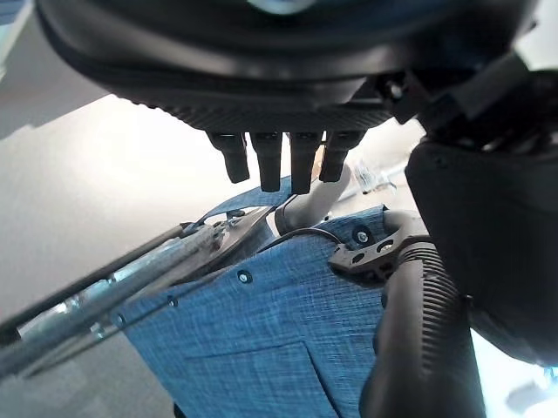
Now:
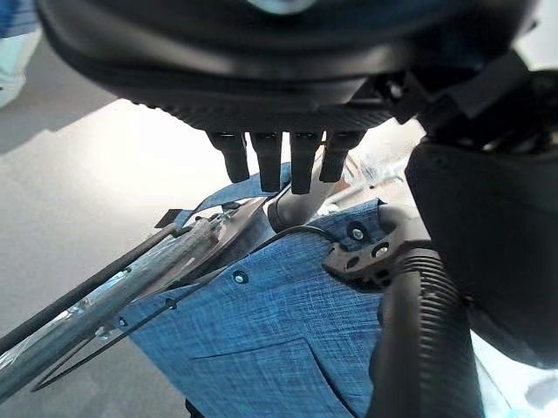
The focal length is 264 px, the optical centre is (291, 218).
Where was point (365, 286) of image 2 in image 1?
on the gripper
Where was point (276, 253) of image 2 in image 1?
moved
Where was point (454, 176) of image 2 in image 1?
on the gripper
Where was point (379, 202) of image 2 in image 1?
moved
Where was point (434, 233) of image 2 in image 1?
on the gripper
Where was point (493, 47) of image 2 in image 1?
on the gripper
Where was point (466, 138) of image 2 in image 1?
on the gripper
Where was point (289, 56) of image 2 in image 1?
on the gripper
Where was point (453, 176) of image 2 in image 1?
on the gripper
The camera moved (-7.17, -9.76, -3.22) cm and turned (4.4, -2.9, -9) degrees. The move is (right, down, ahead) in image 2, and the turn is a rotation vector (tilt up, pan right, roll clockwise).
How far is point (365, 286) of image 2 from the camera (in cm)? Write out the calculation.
In image 1: it moves with the camera, so can't triangulate
Depth ≈ 11.0 cm
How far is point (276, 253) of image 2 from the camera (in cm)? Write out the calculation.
In image 1: it moved, so can't triangulate
Depth ≈ 15.7 cm
